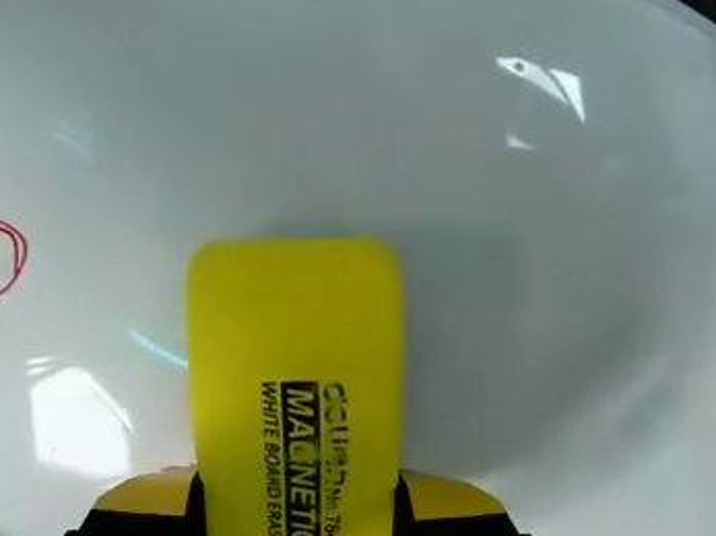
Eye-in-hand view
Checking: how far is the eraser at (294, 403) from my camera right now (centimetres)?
The depth is 8.6 centimetres.
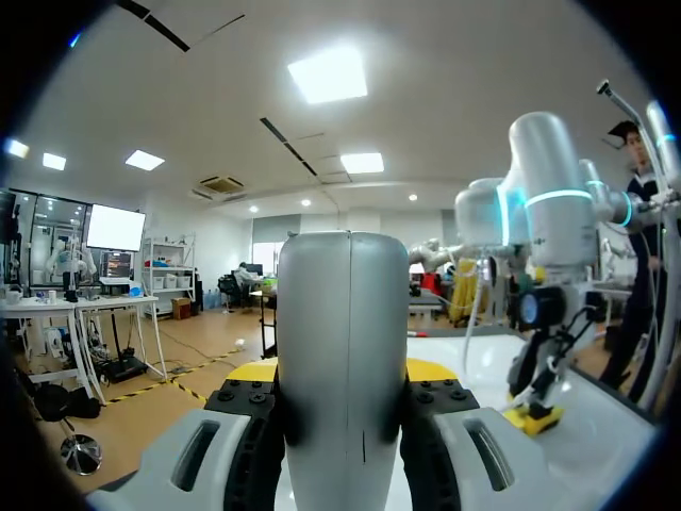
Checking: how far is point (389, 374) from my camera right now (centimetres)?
The depth is 7.5 centimetres.
